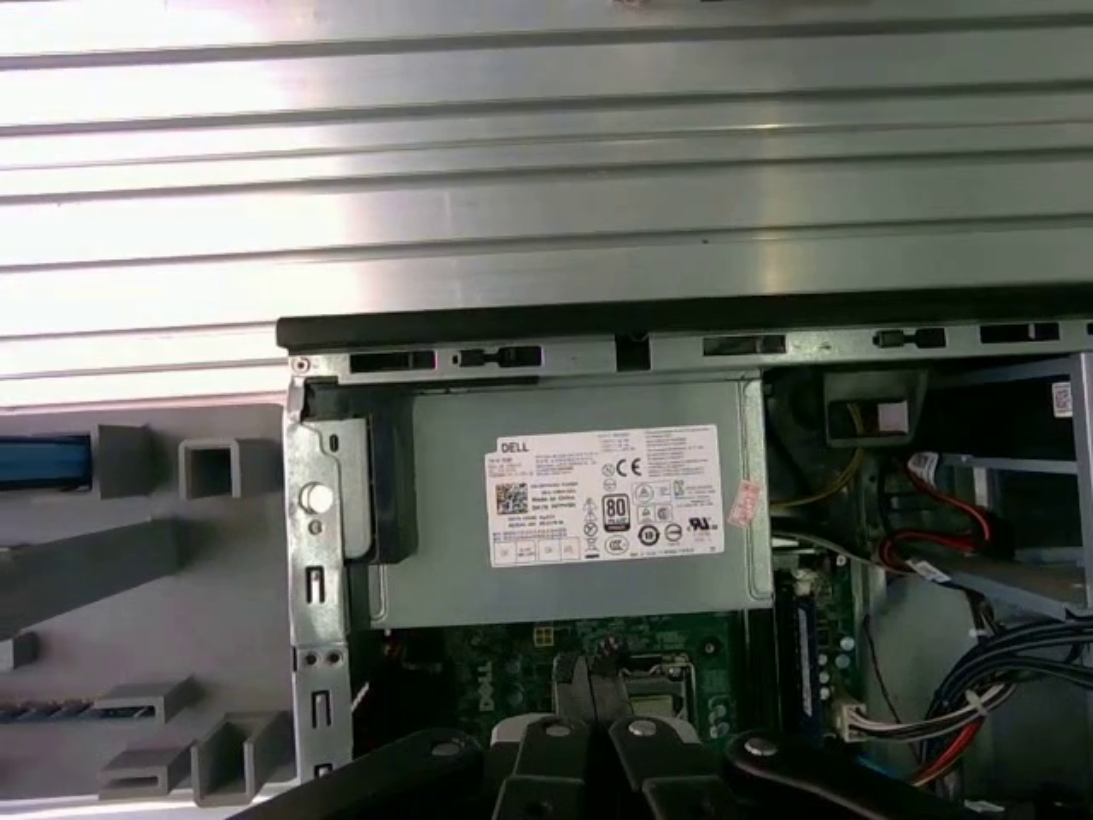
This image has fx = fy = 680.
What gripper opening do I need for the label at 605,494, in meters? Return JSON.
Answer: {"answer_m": 0.042}
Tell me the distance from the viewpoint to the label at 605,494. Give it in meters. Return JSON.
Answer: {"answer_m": 0.222}
